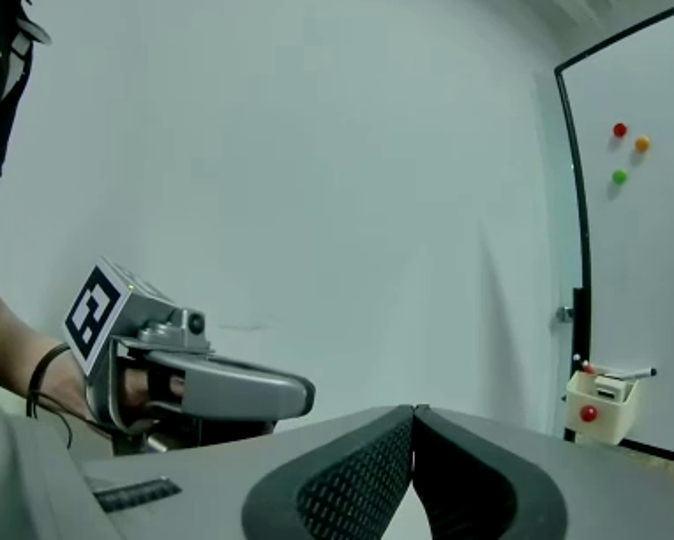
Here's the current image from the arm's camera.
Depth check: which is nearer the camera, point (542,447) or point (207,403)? point (542,447)
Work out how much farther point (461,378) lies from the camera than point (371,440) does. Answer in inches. 28.5
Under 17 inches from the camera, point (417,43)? No
